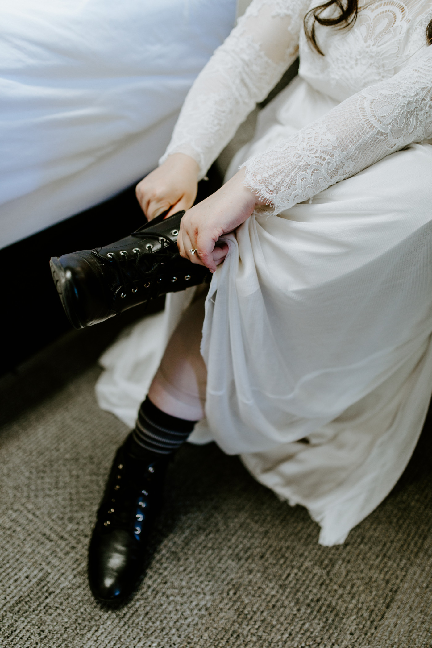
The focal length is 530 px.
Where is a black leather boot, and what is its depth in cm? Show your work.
Position in the image: (125, 273)
Endpoints: (60, 295), (178, 254)
Apparent size = √((178 − 60)² + (295 − 254)²) = 125 px
Physical size ≈ 16.4 cm
Distance = focal length × physical size ÷ apparent size = 530 × 16.4 ÷ 125 = 69.5 cm
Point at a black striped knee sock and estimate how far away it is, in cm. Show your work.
Position in the image: (157, 431)
Endpoints: (129, 437), (194, 425)
Apparent size = √((194 − 129)² + (437 − 425)²) = 66 px
Physical size ≈ 10.2 cm
Distance = focal length × physical size ÷ apparent size = 530 × 10.2 ÷ 66 = 81.9 cm
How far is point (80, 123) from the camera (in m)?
0.845
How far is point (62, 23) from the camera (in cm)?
80.9
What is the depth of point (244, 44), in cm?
82.7
